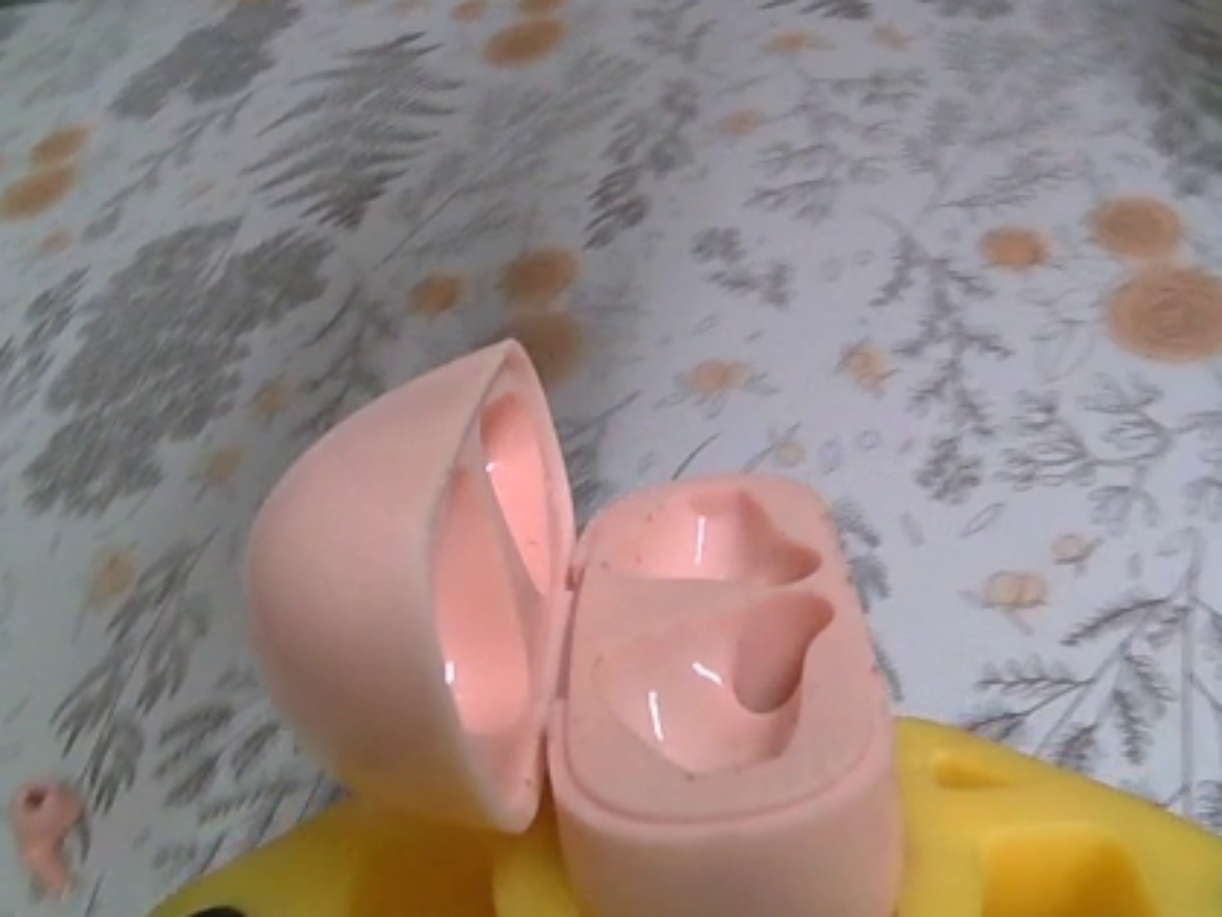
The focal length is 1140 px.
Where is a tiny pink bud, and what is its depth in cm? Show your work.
Position in the image: (50, 831)
Edge pixels: (46, 781), (46, 895)
Size in the image = 895 - 781 = 114 px
True size ~ 2.8 cm
Depth = focal length * true size / size in the image = 1140 * 2.8 / 114 = 28.0 cm
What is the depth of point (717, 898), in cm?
5.8
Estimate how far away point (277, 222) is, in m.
0.465
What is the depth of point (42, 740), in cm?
30.5
